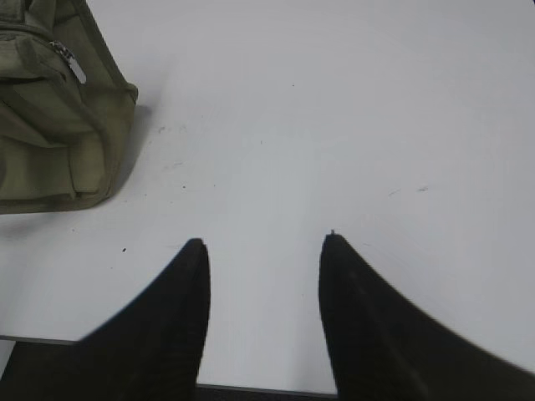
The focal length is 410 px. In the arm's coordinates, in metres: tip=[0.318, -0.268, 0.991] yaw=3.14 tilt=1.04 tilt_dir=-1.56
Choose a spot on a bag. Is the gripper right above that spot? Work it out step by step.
Bag: pixel (68, 100)
Spot straight below the gripper: (267, 392)
Offset right in the picture ≈ -0.159 m
Offset up in the picture ≈ 0.207 m
Picture right, in the arm's axes = (cos(yaw), sin(yaw)) = (cos(3.14), sin(3.14)) = (-1.000, 0.002)
Picture up, in the arm's axes = (-sin(yaw), cos(yaw)) = (-0.002, -1.000)
Move = offset right × picture right + offset up × picture up = -0.159 × (-1.000, 0.002) + 0.207 × (-0.002, -1.000) = (0.159, -0.207) m
Goal = tip + move = (0.318, -0.268) + (0.159, -0.207) = (0.477, -0.475) m
Length of the move = √(0.159² + (-0.207)²) = 0.261 m
Lined up (within 0.02 m)? 0.261 ≥ 0.02, so no
